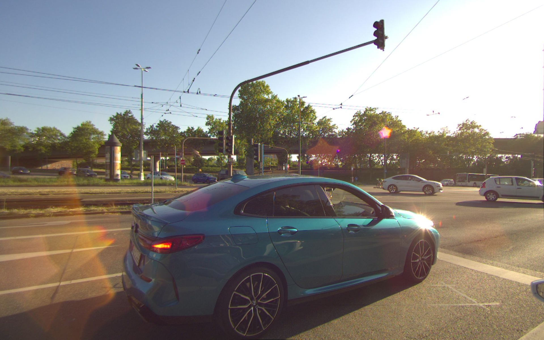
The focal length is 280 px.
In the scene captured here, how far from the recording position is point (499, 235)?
691cm

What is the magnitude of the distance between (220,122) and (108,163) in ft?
84.4

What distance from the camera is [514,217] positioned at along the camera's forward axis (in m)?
9.89

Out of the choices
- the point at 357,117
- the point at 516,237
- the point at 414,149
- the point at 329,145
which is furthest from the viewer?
the point at 329,145

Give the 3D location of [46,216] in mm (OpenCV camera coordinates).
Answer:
(-7170, 1340, 8797)

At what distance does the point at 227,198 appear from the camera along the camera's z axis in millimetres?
2621

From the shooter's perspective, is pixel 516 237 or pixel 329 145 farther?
pixel 329 145

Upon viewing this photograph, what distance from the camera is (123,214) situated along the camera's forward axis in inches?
367

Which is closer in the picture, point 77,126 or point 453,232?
point 453,232

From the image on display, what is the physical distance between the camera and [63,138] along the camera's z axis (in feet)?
261

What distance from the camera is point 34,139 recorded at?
3136 inches

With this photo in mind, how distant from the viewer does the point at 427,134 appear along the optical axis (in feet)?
238

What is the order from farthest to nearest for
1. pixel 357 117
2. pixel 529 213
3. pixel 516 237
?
pixel 357 117 → pixel 529 213 → pixel 516 237

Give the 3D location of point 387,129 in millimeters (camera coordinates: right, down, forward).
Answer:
(31884, -11377, 78272)

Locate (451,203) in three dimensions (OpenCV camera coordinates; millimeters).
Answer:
(8913, 1524, 13990)

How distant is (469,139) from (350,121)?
1442 inches

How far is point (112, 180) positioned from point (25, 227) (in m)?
24.5

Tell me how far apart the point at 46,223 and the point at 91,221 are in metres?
1.03

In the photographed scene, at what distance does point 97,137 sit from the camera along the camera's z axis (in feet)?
259

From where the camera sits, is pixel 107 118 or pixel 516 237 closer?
pixel 516 237

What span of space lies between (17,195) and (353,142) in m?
68.0

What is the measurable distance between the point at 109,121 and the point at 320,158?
53.5 m

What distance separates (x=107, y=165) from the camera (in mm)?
30330
